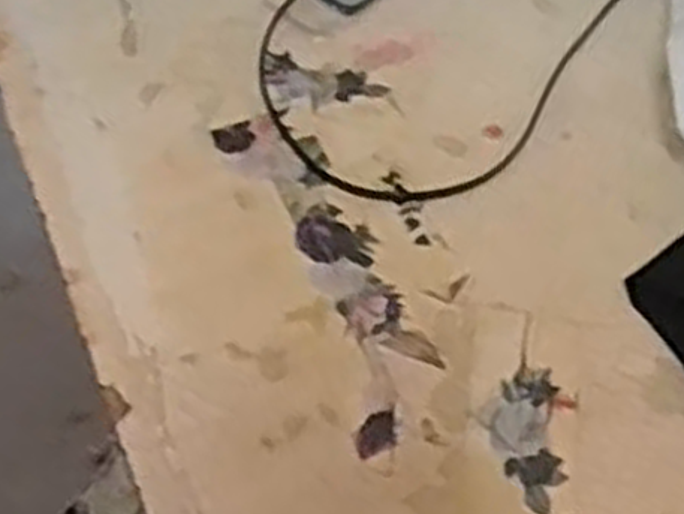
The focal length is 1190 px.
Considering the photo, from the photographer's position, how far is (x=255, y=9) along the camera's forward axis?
0.591 metres

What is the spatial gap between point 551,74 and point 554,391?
174 millimetres

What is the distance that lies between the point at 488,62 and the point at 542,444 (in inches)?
8.00

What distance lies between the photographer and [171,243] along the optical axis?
0.511 meters

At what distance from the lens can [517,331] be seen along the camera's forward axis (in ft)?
1.601

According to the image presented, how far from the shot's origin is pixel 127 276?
50.2 centimetres

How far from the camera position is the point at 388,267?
50.9cm

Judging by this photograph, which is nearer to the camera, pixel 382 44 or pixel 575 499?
pixel 575 499

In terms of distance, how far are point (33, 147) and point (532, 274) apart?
0.226 meters

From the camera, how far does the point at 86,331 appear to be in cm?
48.9

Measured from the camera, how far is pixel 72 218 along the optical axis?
0.517 m

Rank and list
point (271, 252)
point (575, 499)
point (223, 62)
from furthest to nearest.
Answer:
point (223, 62)
point (271, 252)
point (575, 499)

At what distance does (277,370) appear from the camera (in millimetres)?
477

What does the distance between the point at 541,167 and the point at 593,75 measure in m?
0.065

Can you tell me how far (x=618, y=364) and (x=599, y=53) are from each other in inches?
6.95

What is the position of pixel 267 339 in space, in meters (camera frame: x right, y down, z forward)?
(-0.030, 0.033, 0.486)

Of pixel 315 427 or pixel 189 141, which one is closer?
pixel 315 427

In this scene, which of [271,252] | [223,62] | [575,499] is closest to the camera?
[575,499]

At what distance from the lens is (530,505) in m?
0.446

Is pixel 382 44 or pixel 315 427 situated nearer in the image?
pixel 315 427

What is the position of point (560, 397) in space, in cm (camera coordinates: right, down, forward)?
(8.7, 5.6, 47.1)

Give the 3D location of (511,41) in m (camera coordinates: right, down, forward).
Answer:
(0.084, -0.107, 0.584)
